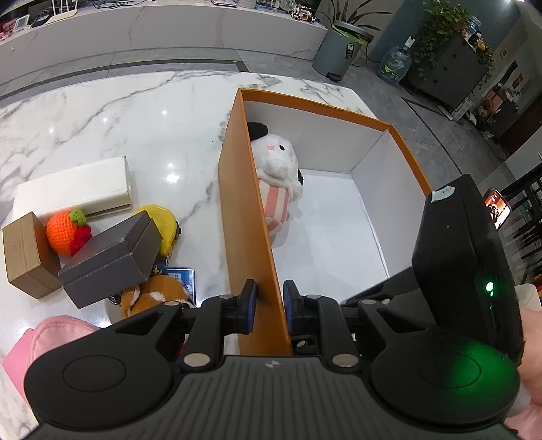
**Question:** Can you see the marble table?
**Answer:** Yes

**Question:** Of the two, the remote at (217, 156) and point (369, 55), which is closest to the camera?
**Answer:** No remote in view

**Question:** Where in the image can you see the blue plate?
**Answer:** No blue plate in view

